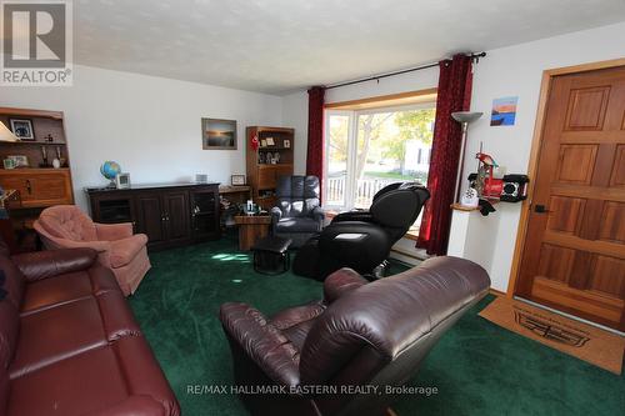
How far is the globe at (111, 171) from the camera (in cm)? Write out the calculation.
Opposite edges: (99, 171), (121, 171)
Actual size ≈ 27.0 cm
Size in the image = 121 − 99 = 22 px
Focal length ≈ 290 px
Depth = focal length × actual size / size in the image = 290 × 27.0 / 22 = 355.9 cm
